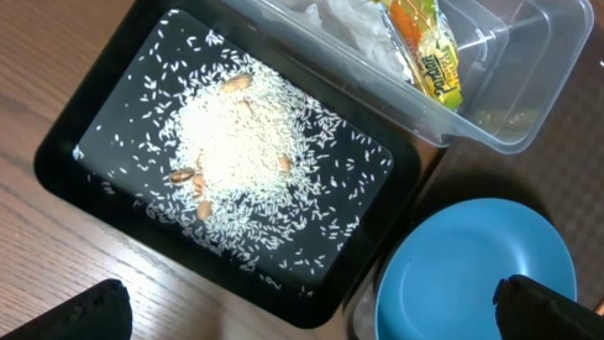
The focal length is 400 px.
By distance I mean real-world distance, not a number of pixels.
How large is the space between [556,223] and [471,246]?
103 mm

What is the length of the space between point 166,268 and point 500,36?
15.07 inches

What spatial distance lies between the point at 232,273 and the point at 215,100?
157mm

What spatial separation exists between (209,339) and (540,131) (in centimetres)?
38.9

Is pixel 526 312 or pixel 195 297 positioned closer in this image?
pixel 526 312

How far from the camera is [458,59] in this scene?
0.38m

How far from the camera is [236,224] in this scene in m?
0.37

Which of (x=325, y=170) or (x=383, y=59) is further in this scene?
(x=325, y=170)

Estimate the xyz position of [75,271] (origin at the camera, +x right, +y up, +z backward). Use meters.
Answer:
(-0.196, -0.088, -0.353)

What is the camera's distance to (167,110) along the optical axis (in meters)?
0.35

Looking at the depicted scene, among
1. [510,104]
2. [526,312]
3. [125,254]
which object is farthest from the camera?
[125,254]

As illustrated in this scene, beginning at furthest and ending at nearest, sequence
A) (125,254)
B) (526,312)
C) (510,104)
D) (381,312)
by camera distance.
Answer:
(381,312) > (125,254) > (510,104) > (526,312)

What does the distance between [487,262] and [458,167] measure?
10.4 centimetres

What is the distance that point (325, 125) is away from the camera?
1.211 feet

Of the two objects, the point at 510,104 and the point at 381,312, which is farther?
the point at 381,312

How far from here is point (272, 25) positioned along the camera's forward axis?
318 millimetres

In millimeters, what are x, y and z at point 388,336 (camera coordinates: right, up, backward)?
(84, -161, -390)

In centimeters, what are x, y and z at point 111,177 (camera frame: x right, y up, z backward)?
(-16.3, -0.6, -34.7)

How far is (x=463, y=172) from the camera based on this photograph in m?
0.40

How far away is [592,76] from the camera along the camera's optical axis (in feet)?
1.35

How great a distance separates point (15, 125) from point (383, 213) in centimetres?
32.9

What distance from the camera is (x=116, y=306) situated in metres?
0.09

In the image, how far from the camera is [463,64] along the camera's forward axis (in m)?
0.38
